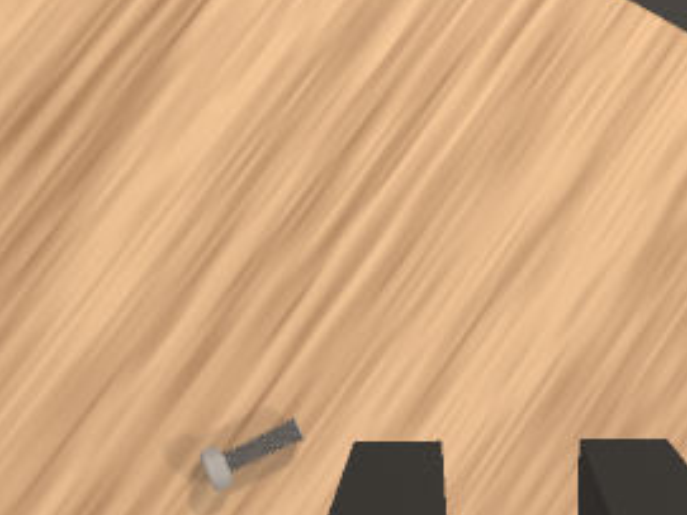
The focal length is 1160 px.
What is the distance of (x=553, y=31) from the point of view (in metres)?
0.279

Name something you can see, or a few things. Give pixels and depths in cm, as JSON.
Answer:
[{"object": "bolt", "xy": [247, 452], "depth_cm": 25.5}]

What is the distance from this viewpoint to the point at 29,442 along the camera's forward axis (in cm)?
25.5

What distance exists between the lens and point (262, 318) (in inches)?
10.39

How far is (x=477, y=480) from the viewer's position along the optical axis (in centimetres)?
26.9

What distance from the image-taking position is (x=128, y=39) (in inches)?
10.39
